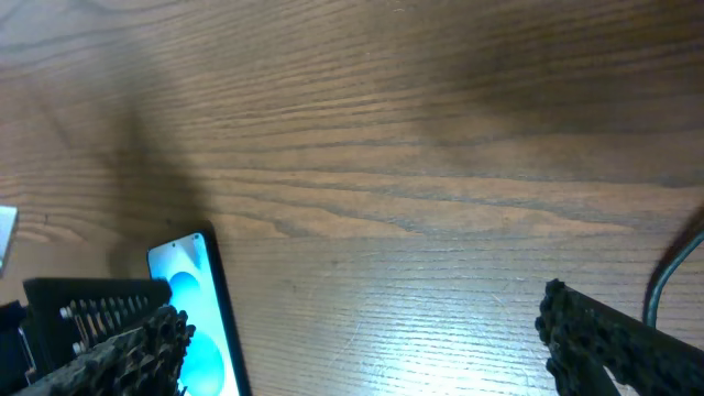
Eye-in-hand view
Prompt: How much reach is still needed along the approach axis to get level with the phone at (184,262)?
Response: 16.5 cm

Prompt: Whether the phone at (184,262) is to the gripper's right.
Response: no

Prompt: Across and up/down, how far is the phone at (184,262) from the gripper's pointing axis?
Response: 13.3 cm to the left and 9.6 cm down

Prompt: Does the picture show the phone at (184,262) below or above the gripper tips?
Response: above

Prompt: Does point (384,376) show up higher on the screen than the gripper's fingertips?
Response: no

